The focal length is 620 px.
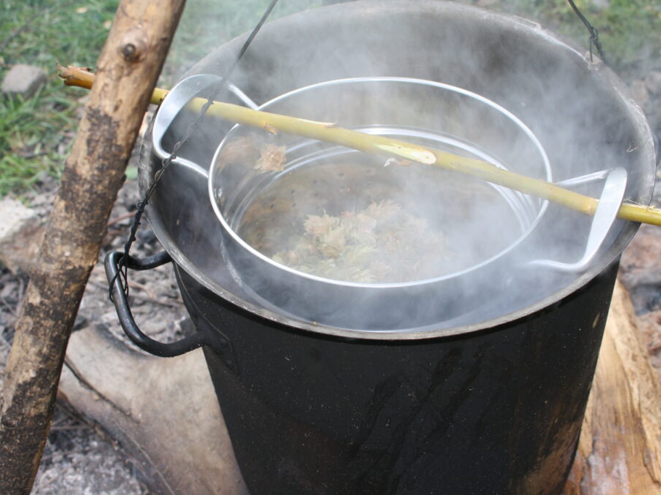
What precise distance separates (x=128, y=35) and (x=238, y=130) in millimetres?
711

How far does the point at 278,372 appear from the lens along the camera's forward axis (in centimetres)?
134

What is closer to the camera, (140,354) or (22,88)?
(140,354)

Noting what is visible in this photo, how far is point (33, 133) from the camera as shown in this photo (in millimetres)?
3431

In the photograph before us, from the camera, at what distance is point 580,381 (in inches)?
59.9

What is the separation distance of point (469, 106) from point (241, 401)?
44.8 inches

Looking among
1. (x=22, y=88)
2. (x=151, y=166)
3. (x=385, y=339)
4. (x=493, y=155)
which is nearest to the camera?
(x=385, y=339)

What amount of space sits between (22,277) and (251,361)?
1842 millimetres

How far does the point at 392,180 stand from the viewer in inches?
79.6

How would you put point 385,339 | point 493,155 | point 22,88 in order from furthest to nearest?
1. point 22,88
2. point 493,155
3. point 385,339

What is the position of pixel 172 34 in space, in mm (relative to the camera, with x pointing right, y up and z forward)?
(-269, 363, 1043)

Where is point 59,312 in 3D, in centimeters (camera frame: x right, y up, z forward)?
(-53, -13, 120)

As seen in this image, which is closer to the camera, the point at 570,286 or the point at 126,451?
the point at 570,286

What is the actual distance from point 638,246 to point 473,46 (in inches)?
51.6

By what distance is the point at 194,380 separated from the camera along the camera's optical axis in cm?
218

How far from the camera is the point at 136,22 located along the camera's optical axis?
3.33ft

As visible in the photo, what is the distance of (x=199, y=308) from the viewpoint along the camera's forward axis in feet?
4.63

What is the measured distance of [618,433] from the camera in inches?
79.7

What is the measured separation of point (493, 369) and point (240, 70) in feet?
4.04

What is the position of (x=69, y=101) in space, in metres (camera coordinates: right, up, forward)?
(-1.52, 0.85, 3.56)

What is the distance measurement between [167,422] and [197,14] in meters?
2.98

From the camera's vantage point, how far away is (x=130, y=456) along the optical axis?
2103mm
